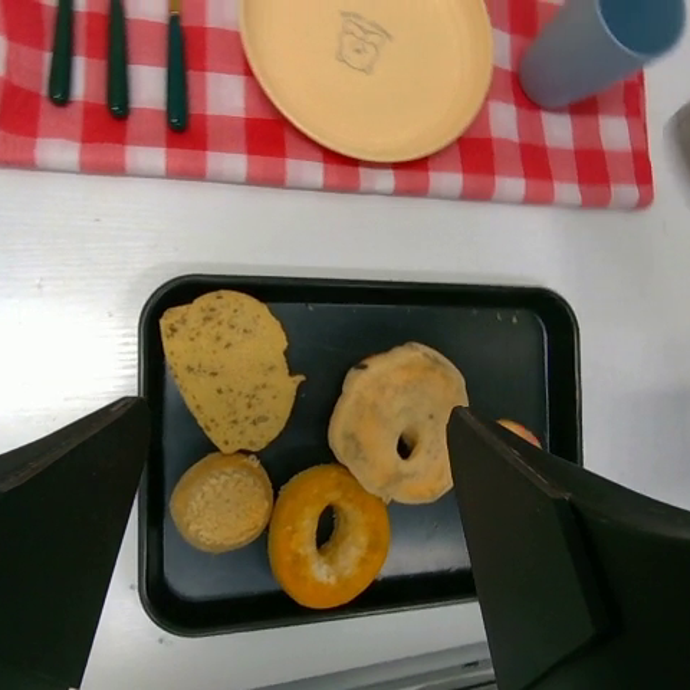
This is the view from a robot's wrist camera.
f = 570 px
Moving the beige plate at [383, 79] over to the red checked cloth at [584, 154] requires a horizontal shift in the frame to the right.
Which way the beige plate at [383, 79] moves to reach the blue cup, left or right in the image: right.
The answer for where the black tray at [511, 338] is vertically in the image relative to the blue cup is down.
